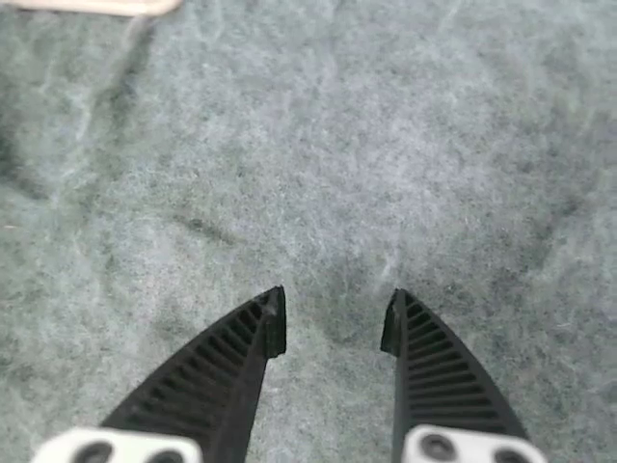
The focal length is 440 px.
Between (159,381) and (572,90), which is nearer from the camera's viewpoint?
(159,381)

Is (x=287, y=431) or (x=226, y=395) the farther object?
(x=287, y=431)

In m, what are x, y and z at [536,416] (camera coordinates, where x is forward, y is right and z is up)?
(0.141, 0.075, -0.061)

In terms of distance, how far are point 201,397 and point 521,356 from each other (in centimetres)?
10.8

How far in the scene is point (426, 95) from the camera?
0.157m

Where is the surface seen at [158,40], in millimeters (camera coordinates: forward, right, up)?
(165, -54, 70)

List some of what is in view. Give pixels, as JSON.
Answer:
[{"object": "basket", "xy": [87, 5]}]

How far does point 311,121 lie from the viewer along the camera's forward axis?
6.23 inches

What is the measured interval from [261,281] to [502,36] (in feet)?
0.403

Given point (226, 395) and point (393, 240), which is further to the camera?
point (393, 240)

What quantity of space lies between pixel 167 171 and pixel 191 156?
1.0 cm

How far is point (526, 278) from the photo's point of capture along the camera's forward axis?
0.147 m

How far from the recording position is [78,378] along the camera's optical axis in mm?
150

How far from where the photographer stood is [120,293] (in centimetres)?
15.4

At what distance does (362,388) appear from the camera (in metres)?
0.145

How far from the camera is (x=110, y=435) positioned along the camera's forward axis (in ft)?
0.242

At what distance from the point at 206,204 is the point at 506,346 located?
112 mm

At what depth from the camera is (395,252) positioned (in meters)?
0.151
